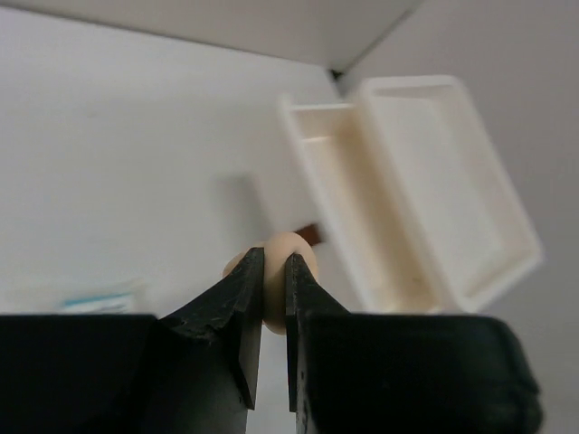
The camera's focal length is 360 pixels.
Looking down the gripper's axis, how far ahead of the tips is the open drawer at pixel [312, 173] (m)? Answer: Around 0.155 meters to go.
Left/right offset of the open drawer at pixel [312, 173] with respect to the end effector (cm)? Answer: About 2.5 centimeters to the right, I think.
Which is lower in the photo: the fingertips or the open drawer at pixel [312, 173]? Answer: The fingertips are lower in the photo.
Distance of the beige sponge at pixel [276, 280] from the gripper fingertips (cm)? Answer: Looks like 1.3 centimeters.
